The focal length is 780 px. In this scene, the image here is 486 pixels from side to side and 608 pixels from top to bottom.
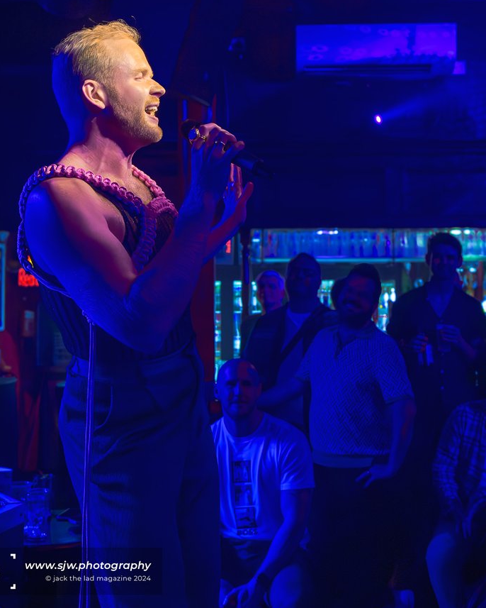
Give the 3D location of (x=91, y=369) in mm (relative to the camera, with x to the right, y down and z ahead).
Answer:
(-212, 91, 1102)

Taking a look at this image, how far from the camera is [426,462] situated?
376 centimetres

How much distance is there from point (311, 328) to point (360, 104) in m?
2.12

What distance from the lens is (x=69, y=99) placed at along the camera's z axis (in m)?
1.20

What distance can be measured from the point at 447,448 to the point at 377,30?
2.75 m

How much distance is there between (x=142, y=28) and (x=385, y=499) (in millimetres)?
2057

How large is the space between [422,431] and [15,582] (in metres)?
2.56

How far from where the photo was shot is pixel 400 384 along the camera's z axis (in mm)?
3196

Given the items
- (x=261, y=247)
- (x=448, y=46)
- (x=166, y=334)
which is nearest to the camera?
(x=166, y=334)

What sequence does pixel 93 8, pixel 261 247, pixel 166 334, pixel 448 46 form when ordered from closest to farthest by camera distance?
pixel 166 334, pixel 93 8, pixel 448 46, pixel 261 247

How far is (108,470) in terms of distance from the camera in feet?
3.60

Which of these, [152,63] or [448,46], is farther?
[448,46]

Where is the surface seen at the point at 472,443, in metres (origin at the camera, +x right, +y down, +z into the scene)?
(0.92, 0.56, 3.10)

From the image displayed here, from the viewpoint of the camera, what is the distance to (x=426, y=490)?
142 inches

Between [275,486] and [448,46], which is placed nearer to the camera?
[275,486]

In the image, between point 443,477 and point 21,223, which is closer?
point 21,223

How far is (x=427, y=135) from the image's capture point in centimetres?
511

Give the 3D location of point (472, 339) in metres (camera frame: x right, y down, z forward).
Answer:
(1.11, 0.17, 3.75)

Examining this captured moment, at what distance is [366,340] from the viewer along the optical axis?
10.8ft

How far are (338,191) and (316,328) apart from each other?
5.68 ft

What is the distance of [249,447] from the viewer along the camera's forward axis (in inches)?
106

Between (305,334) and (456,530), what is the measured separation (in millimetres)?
1158

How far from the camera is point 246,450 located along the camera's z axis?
106 inches
